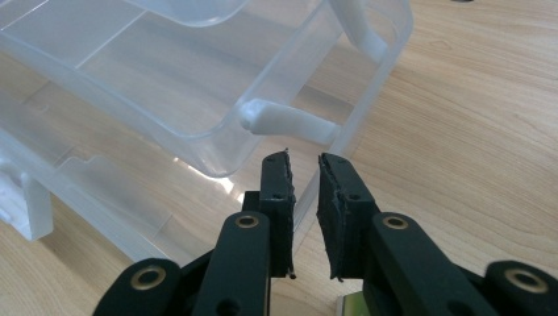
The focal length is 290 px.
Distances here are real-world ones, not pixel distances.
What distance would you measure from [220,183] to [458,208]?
0.582ft

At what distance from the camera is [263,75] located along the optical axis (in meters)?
0.273

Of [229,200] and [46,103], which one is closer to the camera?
[229,200]

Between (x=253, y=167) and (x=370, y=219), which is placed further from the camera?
(x=253, y=167)

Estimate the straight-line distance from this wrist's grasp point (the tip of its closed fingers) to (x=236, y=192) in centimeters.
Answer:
12.0

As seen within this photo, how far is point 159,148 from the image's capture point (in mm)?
250

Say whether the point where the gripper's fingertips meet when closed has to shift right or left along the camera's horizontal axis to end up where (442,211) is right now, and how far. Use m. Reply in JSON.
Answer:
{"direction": "right", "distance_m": 0.109}

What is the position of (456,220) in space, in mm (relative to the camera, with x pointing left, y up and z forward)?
(-125, -44, 200)

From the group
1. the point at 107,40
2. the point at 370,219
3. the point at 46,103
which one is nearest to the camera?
the point at 370,219

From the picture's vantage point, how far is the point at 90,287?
19.8cm

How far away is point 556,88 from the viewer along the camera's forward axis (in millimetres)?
247

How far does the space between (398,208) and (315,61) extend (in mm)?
158

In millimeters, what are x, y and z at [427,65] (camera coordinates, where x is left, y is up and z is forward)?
(-142, 89, 272)

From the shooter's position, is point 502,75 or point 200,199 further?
point 502,75

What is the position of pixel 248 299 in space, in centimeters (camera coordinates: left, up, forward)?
(0.5, -2.4, 4.8)

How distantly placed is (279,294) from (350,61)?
21.7 centimetres

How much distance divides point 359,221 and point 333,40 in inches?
9.96

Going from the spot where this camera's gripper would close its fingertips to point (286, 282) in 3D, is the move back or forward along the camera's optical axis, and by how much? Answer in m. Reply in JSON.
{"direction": "forward", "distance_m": 0.077}

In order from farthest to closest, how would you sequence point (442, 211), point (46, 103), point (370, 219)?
1. point (46, 103)
2. point (442, 211)
3. point (370, 219)

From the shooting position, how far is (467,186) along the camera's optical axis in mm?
211

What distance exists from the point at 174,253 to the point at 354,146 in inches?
6.32

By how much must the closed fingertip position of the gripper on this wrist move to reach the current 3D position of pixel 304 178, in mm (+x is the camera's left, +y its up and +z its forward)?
(-12, -9, 111)

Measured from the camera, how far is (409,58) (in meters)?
0.277

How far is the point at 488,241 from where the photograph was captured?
7.53 inches

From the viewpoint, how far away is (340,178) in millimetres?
89

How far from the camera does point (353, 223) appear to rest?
7.6 centimetres

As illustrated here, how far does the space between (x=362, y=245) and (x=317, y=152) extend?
159 mm
